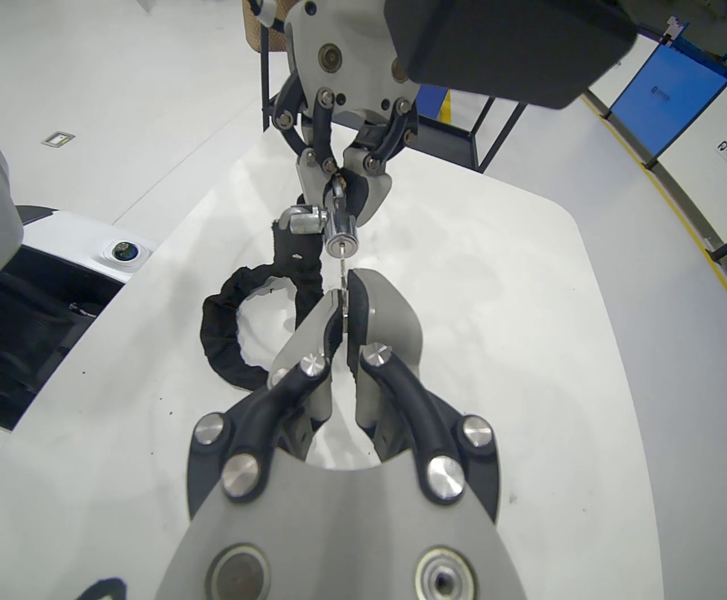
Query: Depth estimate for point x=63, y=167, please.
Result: 42.0 inches.
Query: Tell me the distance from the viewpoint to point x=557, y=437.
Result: 10.7 inches.
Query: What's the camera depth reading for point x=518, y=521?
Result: 8.8 inches.
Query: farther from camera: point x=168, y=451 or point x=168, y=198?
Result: Point x=168, y=198.
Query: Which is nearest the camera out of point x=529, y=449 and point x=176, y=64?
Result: Point x=529, y=449.
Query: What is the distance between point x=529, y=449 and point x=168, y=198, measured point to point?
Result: 53.2 inches.
